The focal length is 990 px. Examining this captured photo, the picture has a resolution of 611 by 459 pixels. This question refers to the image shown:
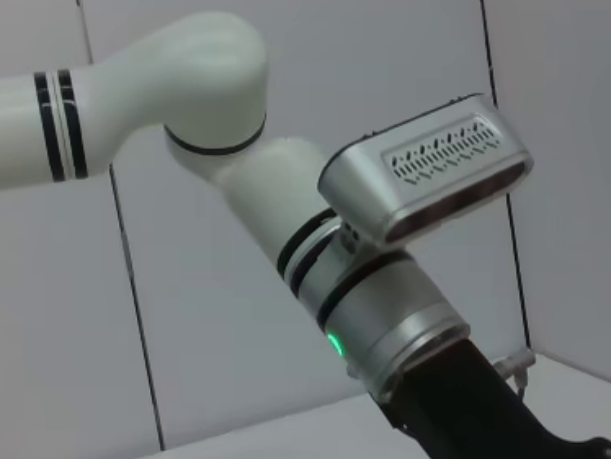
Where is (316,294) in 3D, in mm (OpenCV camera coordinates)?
(5, 33, 501)

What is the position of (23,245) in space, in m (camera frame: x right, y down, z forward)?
(-0.252, 0.014, 0.904)

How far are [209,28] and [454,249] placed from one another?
55.7cm

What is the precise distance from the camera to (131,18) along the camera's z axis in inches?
35.60

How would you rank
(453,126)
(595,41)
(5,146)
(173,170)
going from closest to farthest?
(453,126)
(5,146)
(595,41)
(173,170)

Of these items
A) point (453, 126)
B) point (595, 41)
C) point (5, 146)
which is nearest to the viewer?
point (453, 126)

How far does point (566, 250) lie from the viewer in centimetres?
95.1

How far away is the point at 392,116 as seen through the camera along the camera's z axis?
0.989 meters

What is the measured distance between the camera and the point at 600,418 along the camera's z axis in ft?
2.780

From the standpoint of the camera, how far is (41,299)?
91.5cm

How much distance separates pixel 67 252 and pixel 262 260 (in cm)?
18.3

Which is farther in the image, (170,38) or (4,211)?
(4,211)

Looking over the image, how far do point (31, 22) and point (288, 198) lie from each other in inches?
17.88

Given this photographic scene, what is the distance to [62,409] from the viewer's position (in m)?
0.934

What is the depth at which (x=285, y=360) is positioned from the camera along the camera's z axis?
992 millimetres

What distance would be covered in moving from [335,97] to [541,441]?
57.6cm

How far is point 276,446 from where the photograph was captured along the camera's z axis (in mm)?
909

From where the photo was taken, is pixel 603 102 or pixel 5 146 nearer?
pixel 5 146

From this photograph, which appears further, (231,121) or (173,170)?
(173,170)

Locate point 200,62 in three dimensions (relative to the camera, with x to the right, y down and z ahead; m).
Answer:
(-0.055, -0.087, 0.517)

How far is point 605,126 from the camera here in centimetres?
84.7

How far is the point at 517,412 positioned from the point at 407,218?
0.105 meters

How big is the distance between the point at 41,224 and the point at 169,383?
0.193m
